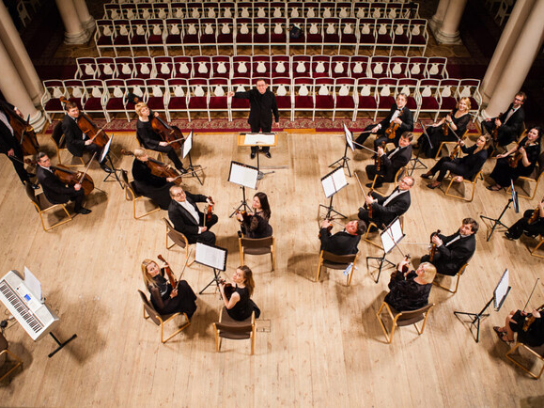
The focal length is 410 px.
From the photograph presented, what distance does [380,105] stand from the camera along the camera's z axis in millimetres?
8596

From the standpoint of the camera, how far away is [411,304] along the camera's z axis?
510 cm

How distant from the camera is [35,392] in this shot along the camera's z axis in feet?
16.7

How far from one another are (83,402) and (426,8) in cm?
1383

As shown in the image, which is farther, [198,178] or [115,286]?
[198,178]

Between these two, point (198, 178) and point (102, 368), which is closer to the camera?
point (102, 368)

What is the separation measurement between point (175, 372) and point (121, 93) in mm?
5928

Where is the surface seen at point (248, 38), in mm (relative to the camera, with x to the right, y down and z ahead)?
(-602, -4263, 10475)

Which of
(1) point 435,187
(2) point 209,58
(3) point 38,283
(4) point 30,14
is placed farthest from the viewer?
(4) point 30,14

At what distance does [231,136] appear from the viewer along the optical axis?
8.40m

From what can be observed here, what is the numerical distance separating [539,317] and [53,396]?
19.5ft

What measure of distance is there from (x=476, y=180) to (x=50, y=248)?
7.43 meters

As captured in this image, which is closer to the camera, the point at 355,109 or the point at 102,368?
the point at 102,368

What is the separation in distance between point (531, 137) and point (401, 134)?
202 cm

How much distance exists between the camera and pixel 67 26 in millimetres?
11356

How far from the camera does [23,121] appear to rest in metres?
7.45

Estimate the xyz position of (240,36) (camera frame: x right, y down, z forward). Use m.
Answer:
(-0.82, -4.33, 10.53)

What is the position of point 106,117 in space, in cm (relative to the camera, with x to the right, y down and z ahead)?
(-352, -183, 875)

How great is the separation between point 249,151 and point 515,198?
465cm

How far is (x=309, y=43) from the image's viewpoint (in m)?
10.5

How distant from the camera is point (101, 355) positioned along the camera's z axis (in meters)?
5.36

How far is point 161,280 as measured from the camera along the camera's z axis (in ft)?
17.1

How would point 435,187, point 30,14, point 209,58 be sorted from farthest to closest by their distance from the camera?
point 30,14
point 209,58
point 435,187
